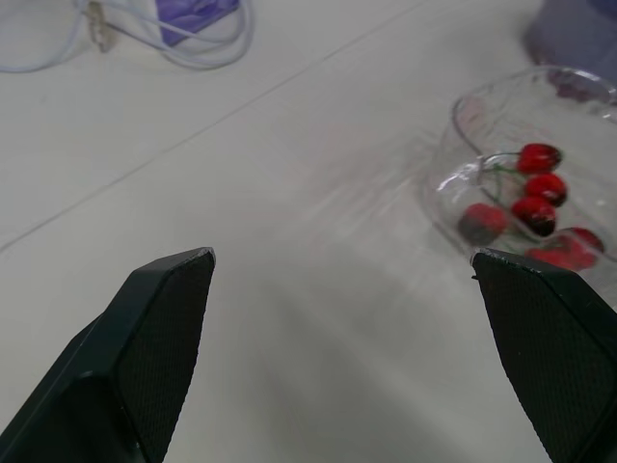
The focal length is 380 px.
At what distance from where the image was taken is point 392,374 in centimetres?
20.2

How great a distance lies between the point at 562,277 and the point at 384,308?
0.526 ft

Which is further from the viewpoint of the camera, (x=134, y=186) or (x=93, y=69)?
(x=93, y=69)

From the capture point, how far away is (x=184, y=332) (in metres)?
0.079

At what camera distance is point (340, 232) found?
0.846 feet

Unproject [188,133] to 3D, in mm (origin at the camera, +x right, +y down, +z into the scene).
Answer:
(-95, -77, 299)

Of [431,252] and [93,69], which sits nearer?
[431,252]

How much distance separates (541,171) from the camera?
0.978 ft

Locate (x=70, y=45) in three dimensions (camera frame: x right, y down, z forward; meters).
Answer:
(-0.222, -0.173, 0.349)

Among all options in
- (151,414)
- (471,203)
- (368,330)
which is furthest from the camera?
(471,203)

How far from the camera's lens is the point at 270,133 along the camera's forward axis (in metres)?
0.306

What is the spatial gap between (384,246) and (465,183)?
0.090 metres

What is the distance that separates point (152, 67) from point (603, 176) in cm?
40.0

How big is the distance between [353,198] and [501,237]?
0.106 meters

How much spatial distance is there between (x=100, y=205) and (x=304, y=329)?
0.160 m

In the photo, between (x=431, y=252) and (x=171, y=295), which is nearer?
(x=171, y=295)

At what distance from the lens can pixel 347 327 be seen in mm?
218

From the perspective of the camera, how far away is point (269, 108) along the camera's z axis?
323 mm

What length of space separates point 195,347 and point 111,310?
2.6 centimetres

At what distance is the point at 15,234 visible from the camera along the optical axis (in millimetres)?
236

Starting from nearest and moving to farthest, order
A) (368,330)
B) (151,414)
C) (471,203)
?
(151,414) → (368,330) → (471,203)

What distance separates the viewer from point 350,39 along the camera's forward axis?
396 mm

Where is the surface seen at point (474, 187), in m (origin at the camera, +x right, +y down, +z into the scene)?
(0.127, -0.034, 0.288)
